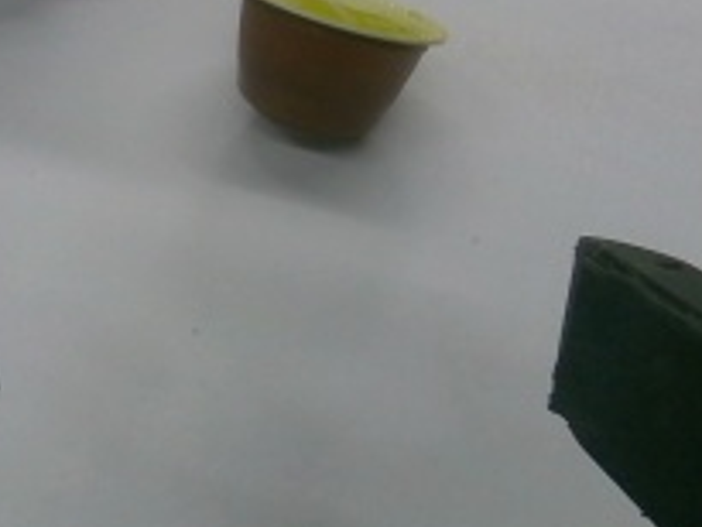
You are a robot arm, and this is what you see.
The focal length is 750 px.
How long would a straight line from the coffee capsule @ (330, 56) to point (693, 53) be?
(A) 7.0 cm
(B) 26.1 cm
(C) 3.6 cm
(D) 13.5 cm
(D) 13.5 cm

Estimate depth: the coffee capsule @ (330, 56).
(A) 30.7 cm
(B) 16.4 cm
(B) 16.4 cm

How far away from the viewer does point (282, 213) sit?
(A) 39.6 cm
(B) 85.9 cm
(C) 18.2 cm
(C) 18.2 cm

